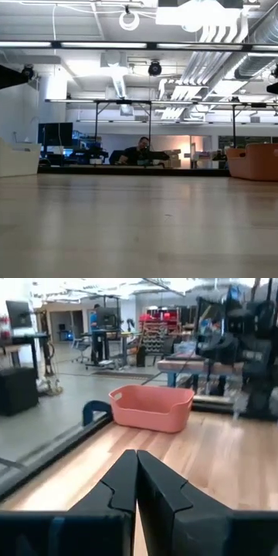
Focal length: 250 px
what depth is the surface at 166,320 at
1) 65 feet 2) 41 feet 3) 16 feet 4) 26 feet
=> 3
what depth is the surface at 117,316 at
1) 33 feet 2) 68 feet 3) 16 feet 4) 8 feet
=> 3
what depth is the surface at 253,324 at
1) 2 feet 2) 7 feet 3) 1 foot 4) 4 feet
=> 1
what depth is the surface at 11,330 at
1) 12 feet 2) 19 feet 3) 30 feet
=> 1
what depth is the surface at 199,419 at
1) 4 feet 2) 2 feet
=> 2
